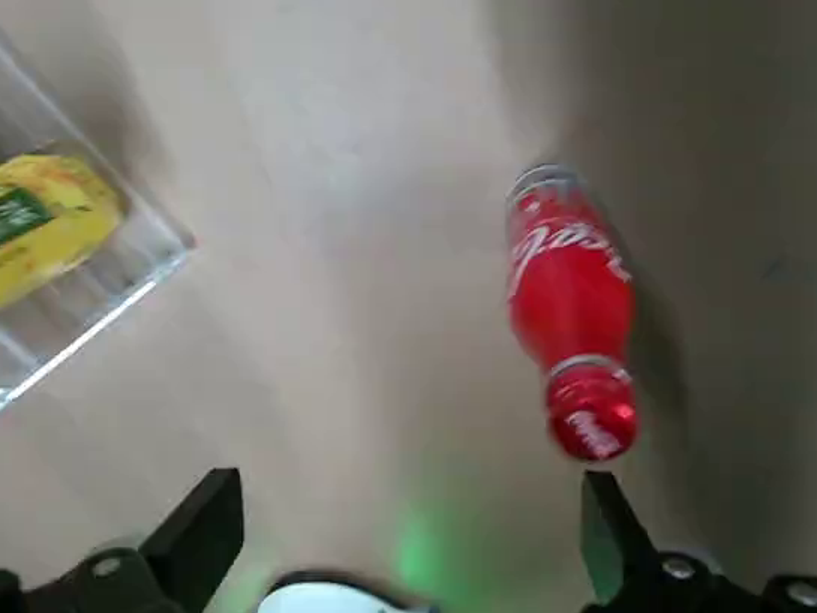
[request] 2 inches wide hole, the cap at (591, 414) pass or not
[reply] Yes.
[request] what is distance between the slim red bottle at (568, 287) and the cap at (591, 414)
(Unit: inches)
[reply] 2.3
